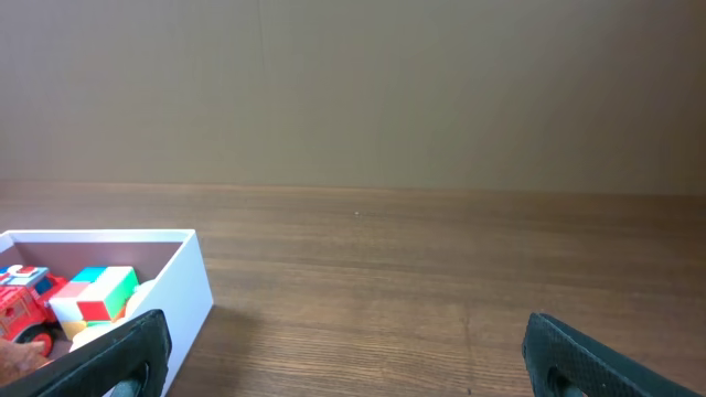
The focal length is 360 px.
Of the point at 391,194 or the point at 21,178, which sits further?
the point at 21,178

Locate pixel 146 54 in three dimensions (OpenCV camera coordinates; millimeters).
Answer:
(-336, -236, 586)

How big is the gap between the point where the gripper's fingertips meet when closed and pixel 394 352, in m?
0.248

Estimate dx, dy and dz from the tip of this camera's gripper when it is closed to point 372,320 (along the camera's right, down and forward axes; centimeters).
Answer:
(2.2, 8.6, 25.7)

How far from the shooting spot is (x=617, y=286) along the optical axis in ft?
1.267

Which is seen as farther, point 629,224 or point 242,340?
point 629,224

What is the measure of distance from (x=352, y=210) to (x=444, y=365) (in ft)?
0.970

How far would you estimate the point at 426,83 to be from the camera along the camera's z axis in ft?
1.816

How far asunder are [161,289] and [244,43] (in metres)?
0.425

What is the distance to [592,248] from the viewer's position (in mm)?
452

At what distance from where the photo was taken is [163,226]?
0.529 meters

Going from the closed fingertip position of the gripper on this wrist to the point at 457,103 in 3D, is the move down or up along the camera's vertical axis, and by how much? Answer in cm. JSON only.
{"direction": "up", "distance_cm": 18.3}

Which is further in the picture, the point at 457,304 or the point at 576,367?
the point at 457,304

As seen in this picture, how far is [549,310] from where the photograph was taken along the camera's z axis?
0.356 metres

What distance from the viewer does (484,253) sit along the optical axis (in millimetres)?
450

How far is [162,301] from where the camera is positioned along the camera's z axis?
0.277 m

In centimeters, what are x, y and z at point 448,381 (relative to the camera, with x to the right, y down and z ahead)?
(8.0, 15.0, 28.9)

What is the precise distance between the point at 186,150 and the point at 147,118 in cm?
8.6

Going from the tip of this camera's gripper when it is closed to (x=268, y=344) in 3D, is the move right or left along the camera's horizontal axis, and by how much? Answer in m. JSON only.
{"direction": "left", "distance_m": 0.074}

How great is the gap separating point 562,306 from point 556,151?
0.305m

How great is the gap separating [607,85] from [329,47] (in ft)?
1.371

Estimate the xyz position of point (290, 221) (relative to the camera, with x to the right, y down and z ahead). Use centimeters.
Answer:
(-8.8, 3.6, 53.6)

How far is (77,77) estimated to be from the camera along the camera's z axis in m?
0.618

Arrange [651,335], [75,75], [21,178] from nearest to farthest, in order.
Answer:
[651,335], [75,75], [21,178]

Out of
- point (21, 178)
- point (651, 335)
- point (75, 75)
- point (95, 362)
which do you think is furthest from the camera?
point (21, 178)

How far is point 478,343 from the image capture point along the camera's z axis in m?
0.323

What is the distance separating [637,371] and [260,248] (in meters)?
0.441
